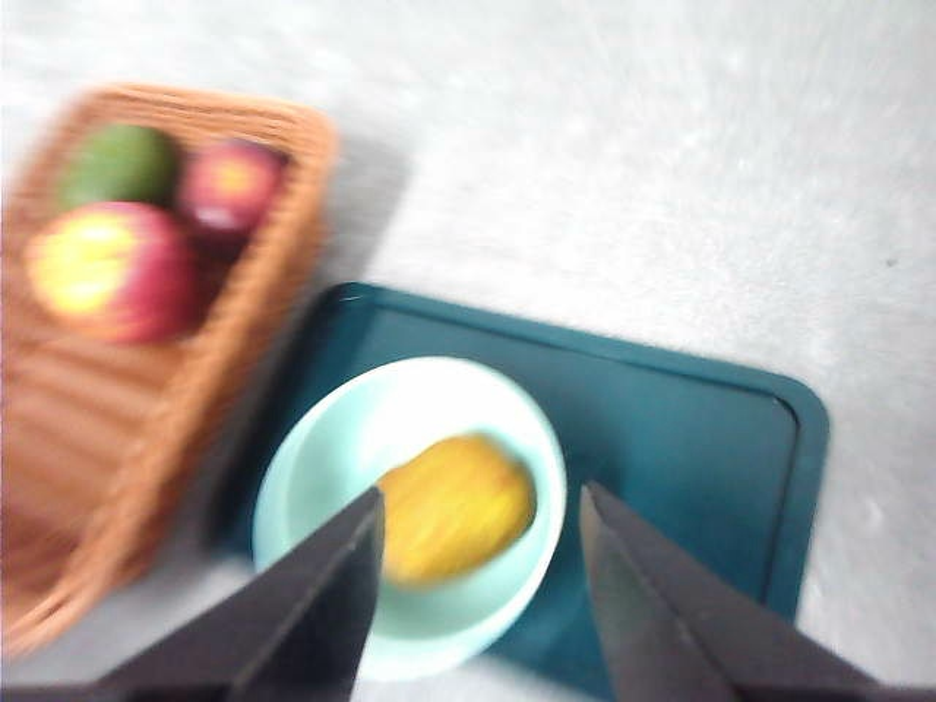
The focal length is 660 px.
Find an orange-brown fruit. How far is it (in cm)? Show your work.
Pixel: (455, 506)
Edges: (416, 456), (482, 565)
Span in pixels = √((482 - 416)² + (565 - 456)²) = 127 px
Physical span ≈ 5.2 cm
Depth = focal length × physical span / span in pixels = 660 × 5.2 / 127 = 27.0 cm
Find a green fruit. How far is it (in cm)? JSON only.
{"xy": [125, 164], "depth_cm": 36.4}
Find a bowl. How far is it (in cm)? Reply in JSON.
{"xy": [315, 490], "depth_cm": 28.7}
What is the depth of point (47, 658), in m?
0.327
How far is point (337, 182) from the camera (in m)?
0.416
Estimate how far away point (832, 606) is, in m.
0.261
